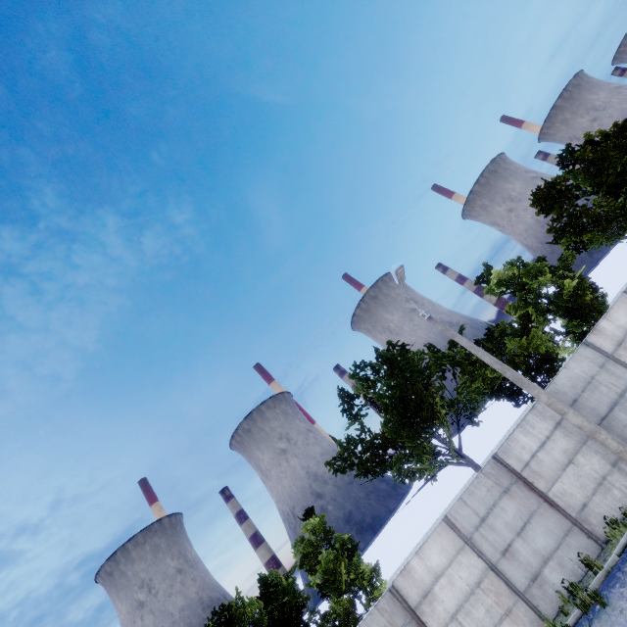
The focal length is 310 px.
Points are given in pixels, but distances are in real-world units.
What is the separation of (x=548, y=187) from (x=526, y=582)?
828 inches

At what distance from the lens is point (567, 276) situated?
612 inches

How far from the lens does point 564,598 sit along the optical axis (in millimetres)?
9523

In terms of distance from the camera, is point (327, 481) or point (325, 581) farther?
point (327, 481)

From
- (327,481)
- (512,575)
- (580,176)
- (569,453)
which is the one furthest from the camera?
(327,481)

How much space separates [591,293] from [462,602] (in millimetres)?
13878

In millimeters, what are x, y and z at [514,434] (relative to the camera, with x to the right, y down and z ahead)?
(7485, 4499, 11656)

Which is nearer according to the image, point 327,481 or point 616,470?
point 616,470

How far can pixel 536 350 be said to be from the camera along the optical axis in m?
16.6

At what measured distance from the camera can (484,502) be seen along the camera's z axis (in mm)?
11094

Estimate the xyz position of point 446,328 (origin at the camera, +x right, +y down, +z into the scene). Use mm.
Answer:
(5313, 608, 12547)

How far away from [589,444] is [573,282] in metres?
6.83

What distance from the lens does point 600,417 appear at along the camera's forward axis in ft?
37.0

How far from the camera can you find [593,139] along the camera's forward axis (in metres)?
17.9

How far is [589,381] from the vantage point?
11.8 meters

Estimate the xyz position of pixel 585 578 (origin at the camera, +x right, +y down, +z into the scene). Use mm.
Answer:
(8381, 8169, 9664)

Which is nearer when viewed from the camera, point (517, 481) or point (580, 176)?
point (517, 481)

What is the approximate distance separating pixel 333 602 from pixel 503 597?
27.5ft

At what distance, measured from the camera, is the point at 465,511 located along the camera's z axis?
11.1 metres

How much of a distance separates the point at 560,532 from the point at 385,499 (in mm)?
74554

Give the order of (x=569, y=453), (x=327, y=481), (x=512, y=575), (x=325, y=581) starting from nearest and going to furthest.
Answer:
(x=512, y=575), (x=569, y=453), (x=325, y=581), (x=327, y=481)

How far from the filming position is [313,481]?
79750mm

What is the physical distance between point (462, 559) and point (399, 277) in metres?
9.93
